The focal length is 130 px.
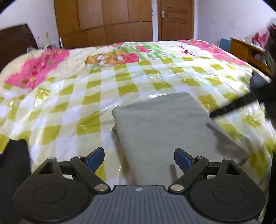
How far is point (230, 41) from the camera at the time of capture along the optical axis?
44.40 inches

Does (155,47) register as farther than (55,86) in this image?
Yes

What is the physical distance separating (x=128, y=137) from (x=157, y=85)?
25.3cm

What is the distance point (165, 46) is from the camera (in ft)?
2.63

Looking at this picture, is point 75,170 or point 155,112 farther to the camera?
point 155,112

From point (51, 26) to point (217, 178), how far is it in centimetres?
246.6

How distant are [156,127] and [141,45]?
2.837ft

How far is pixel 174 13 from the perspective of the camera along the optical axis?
6.603 feet

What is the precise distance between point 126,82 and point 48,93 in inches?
12.25

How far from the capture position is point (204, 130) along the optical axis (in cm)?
20.3

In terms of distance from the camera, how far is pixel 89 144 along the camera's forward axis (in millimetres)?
243

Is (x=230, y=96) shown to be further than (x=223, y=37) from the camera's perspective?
No

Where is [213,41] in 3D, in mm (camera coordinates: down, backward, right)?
(-1567, -1911, 1505)

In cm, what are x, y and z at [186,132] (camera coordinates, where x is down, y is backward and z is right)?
(2.1, -20.1, 7.7)

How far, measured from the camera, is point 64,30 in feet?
5.06

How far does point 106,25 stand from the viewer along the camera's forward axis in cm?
167.3

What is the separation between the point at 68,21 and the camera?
145.2 cm
